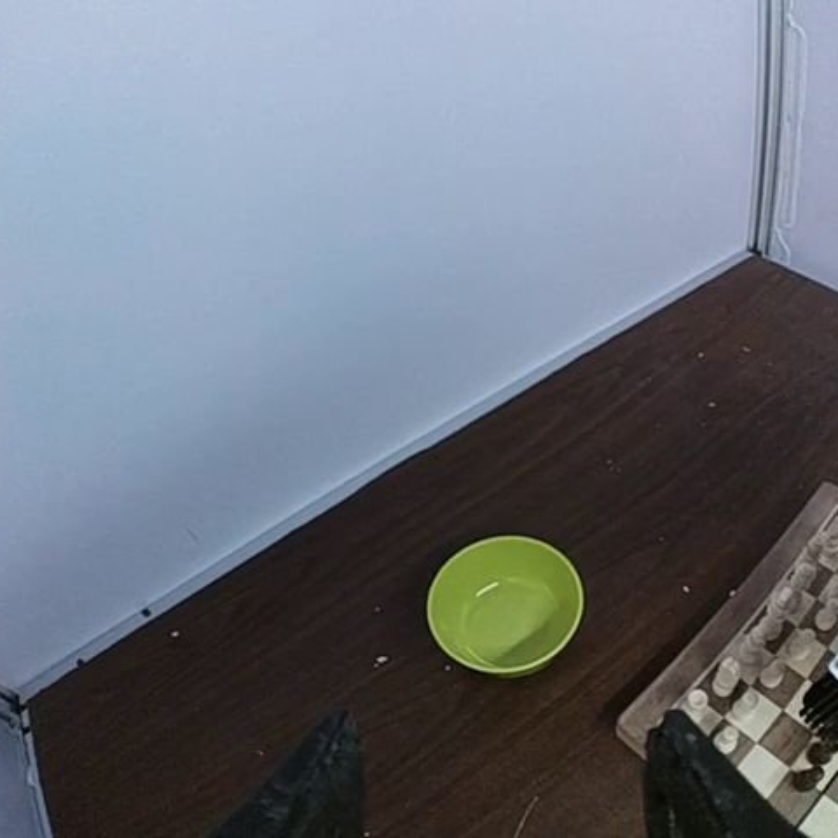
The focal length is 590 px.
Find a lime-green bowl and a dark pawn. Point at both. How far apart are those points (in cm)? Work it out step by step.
Lime-green bowl: pixel (505, 610), depth: about 44.6 cm
Dark pawn: pixel (807, 777), depth: about 29.9 cm
Difference across the image: about 21.1 cm
Depth difference = 44.6 - 29.9 = 14.7 cm
Straight-line distance = sqrt(difference across the image^2 + depth difference^2) = sqrt(21.1^2 + 14.7^2) = 25.7 cm
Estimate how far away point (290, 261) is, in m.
0.45
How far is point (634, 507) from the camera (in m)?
0.52
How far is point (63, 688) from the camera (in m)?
0.43
